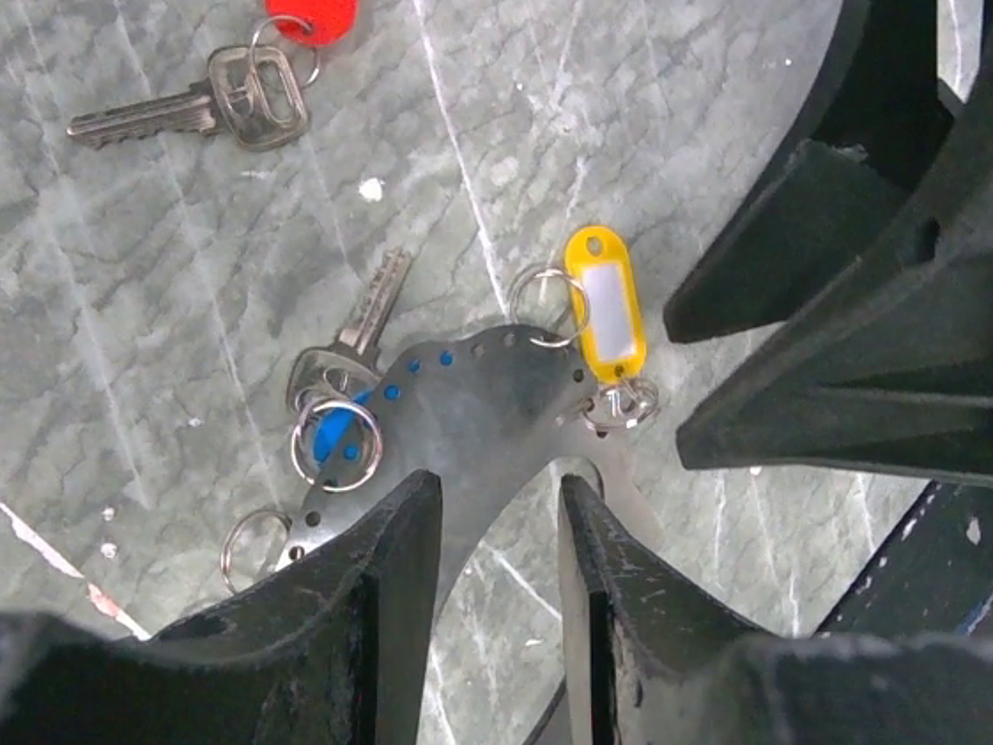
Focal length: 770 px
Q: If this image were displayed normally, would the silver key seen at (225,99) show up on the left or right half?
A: Left
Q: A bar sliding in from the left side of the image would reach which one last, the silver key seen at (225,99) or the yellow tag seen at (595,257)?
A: The yellow tag
